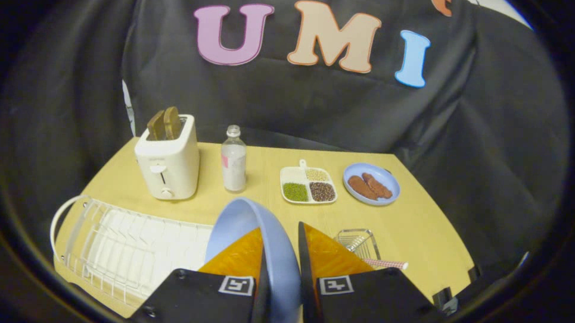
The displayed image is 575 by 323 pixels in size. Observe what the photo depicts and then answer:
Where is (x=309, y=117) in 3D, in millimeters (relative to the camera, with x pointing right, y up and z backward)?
(97, 222, -838)

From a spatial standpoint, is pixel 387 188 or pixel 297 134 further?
pixel 297 134

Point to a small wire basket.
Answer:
(357,242)

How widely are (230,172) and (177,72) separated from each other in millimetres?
614

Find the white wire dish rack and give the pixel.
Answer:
[130,249]

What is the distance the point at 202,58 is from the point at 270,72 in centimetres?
30.2

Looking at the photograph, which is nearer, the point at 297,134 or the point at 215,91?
the point at 215,91

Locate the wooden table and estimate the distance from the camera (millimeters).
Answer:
(428, 231), 430 millimeters

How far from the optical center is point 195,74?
0.687m

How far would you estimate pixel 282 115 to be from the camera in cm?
83.3

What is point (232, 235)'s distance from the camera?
0.699 feet

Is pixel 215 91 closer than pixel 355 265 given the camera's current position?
No

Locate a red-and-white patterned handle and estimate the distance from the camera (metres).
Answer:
(387, 264), 0.247 metres

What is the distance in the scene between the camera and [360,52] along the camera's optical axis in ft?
2.128

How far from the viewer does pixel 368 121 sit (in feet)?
2.711

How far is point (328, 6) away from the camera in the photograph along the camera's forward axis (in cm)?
51.6

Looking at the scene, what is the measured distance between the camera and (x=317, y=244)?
11.2 centimetres

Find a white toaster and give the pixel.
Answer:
(167, 163)

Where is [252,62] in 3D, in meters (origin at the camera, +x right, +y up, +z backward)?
(-0.141, 0.453, -0.682)

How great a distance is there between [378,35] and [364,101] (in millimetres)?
363

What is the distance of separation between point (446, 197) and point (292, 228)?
95.6 centimetres

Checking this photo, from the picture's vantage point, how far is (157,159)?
36.1cm

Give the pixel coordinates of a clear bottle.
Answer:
[233, 160]
